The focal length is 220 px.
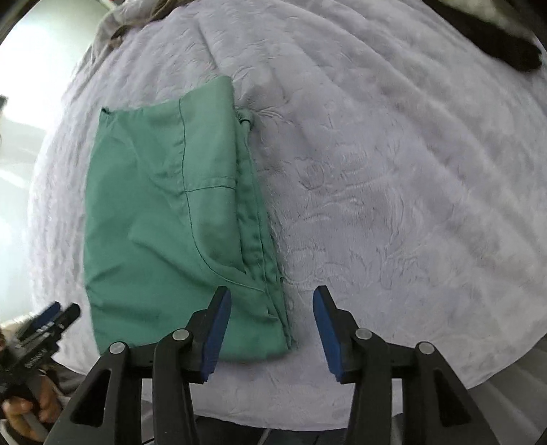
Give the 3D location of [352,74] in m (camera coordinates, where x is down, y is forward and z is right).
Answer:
(-0.161, 0.189, 0.085)

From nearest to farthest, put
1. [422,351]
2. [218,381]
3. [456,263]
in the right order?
1. [422,351]
2. [456,263]
3. [218,381]

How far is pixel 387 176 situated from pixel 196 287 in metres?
0.181

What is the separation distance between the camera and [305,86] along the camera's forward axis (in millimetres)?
197

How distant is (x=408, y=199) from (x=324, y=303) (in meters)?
0.127

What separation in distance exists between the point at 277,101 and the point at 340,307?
0.199 meters

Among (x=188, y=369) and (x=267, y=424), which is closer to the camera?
(x=188, y=369)

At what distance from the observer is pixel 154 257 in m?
0.169

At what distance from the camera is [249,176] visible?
0.548 ft

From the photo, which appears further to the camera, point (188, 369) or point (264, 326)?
point (264, 326)

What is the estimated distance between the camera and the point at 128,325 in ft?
0.518

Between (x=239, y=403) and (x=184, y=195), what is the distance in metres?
0.198

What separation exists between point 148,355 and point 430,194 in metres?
0.223

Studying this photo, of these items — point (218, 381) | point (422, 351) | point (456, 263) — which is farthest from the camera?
point (218, 381)

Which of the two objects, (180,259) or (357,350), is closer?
(357,350)

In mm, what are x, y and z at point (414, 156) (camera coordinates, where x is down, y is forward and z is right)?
(-62, 167, 129)

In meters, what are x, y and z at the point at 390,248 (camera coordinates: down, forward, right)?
(0.019, 0.157, 0.092)

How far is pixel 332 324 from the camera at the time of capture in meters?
0.081

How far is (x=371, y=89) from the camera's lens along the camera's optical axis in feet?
0.596

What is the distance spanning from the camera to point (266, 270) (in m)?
0.161

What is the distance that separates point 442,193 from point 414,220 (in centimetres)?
4.4

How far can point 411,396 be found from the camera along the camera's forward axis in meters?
0.047

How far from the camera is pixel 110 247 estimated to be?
0.176 m
